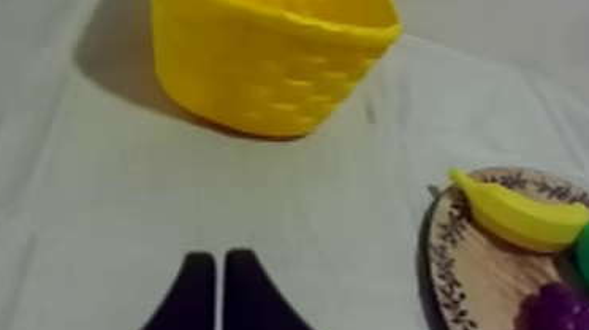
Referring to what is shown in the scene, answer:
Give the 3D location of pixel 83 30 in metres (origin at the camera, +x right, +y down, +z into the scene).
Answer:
(-0.185, -0.119, 0.508)

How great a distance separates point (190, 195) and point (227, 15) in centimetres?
12.3

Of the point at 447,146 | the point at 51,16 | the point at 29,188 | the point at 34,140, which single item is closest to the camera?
the point at 29,188

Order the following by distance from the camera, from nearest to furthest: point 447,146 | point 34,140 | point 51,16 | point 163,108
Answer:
point 34,140, point 163,108, point 51,16, point 447,146

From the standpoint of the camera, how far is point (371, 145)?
52.7 cm

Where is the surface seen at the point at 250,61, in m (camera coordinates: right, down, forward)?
(-0.030, -0.072, 0.420)

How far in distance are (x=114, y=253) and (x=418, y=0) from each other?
0.512 meters

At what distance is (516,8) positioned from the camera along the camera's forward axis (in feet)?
2.385

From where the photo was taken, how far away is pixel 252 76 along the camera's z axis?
43.0cm

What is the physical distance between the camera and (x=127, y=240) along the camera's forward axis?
0.360 m

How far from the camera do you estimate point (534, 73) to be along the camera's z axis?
78.3 centimetres

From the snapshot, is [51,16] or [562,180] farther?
[562,180]

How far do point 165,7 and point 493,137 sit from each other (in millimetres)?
369

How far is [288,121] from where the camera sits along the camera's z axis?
1.535 ft

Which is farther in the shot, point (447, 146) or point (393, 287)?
point (447, 146)

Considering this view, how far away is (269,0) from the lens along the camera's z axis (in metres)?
0.622

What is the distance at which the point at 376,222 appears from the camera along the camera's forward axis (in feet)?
1.481

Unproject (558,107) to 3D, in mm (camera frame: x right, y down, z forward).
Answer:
(344, -71, 740)

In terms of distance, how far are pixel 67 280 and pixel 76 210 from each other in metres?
0.055

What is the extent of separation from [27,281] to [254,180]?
0.600 ft

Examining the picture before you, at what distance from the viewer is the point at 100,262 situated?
340mm

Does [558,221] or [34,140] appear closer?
[34,140]
